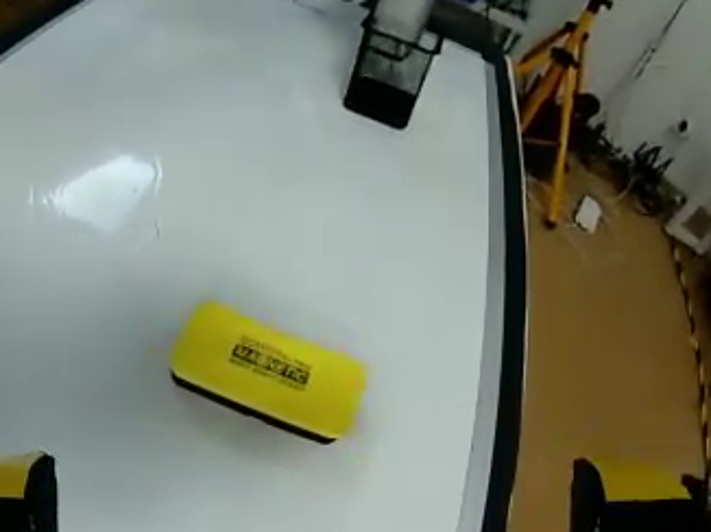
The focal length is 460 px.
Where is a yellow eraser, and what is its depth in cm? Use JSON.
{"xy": [275, 376], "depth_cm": 25.6}
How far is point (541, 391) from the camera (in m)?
1.247
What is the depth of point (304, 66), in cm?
49.9
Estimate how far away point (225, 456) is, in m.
0.245
